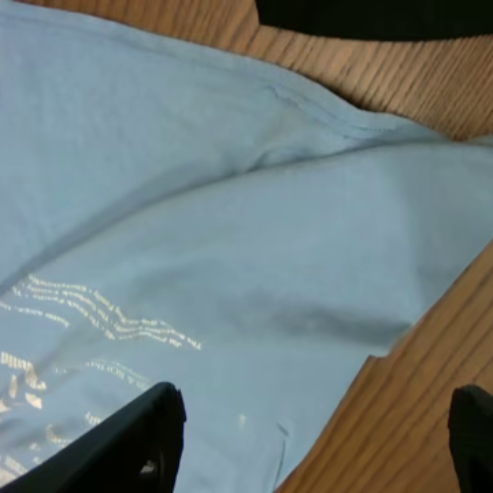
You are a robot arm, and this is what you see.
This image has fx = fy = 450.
Suppose you trimmed away the right half of the picture. Would most of the black garment near (x=443, y=25) remain? Return JSON. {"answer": "no"}
Suppose the black garment near (x=443, y=25) gets flicked horizontally so it crosses the whole picture before leaving. Does it go left or right? Return JSON. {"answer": "left"}
